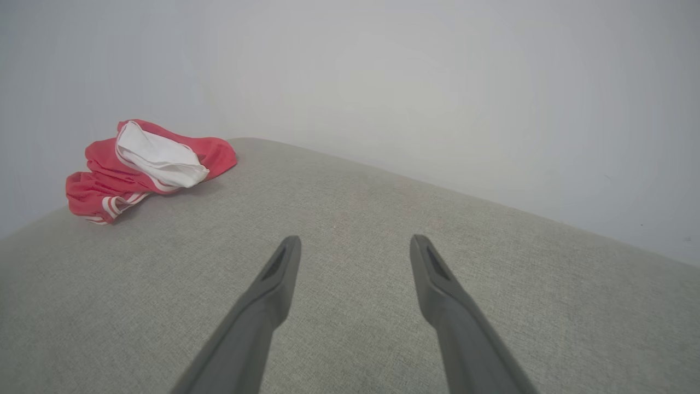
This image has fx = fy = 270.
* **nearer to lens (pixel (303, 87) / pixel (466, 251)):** pixel (466, 251)
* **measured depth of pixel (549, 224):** 0.347m
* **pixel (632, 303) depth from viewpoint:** 0.240m
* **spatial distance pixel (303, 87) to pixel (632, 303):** 0.652m
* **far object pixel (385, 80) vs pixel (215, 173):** pixel (385, 80)
